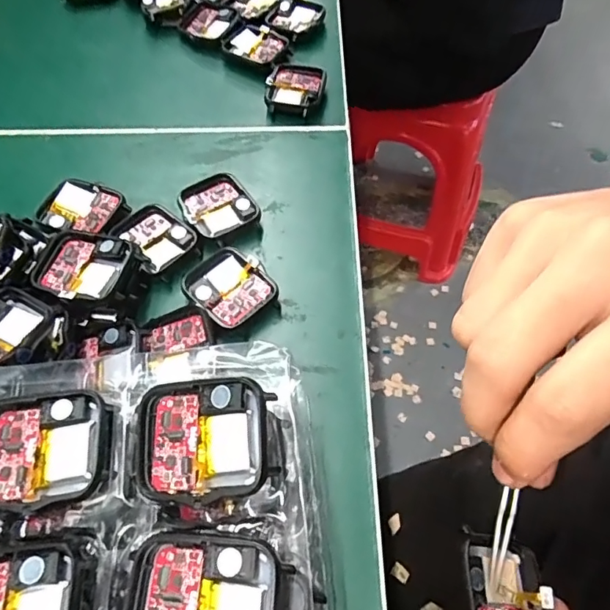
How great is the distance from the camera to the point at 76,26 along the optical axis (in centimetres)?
39.4

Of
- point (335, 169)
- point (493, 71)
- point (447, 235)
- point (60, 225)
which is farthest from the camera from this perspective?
point (447, 235)

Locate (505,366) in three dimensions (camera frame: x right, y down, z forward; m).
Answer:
(0.062, 0.019, 0.154)

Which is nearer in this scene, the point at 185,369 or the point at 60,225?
the point at 185,369

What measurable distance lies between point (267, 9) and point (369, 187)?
3.206 feet

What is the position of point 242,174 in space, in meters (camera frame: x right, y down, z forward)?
(-0.039, -0.081, 0.305)

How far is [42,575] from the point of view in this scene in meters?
0.145

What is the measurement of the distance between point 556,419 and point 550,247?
5.6cm

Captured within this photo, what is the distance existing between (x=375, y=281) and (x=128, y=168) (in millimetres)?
872

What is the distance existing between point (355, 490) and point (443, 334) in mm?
884

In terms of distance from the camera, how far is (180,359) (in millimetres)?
231

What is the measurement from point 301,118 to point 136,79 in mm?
130

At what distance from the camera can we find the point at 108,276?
237 mm

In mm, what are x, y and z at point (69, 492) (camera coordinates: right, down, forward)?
(-76, 61, 160)

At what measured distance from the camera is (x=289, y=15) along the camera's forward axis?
38.0cm

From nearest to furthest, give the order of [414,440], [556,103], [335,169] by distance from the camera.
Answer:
[335,169], [414,440], [556,103]

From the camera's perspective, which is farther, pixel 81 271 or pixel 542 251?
pixel 81 271

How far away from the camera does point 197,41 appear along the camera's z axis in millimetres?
368

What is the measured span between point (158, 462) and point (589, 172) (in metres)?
1.507

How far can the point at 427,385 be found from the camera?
3.239 feet

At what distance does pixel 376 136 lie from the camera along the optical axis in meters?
0.909

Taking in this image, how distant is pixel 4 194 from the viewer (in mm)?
301

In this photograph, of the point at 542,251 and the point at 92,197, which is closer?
the point at 542,251
